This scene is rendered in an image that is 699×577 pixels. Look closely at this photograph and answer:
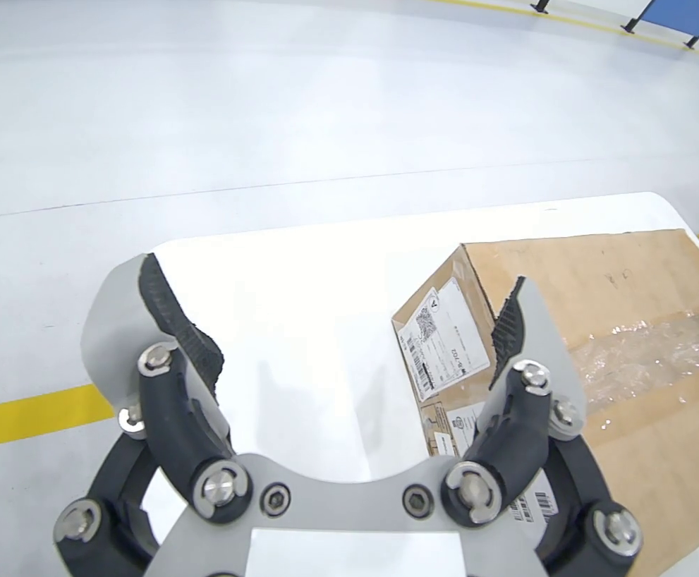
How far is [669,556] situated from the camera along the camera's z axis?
0.194 meters

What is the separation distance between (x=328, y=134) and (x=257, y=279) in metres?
1.245

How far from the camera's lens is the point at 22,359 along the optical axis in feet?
2.700

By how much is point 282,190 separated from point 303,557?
128.2cm

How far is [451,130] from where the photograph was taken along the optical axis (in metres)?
1.642

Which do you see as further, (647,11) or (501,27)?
(647,11)

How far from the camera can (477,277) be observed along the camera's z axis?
0.250 m

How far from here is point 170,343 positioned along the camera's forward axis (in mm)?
80

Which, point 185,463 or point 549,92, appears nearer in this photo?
point 185,463

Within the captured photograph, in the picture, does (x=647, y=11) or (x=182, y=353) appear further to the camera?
(x=647, y=11)

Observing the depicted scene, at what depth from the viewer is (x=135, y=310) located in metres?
0.078

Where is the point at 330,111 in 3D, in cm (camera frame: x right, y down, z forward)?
(-8.8, -81.8, 150.2)

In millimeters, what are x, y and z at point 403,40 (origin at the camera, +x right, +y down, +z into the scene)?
(335, -1534, 1958)

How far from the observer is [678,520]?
20.7 cm

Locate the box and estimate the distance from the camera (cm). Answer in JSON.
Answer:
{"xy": [647, 344], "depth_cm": 27.1}

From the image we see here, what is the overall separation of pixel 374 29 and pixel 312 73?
70.6 cm

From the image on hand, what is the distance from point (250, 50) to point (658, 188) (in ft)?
7.823

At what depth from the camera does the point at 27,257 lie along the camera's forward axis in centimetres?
92.8
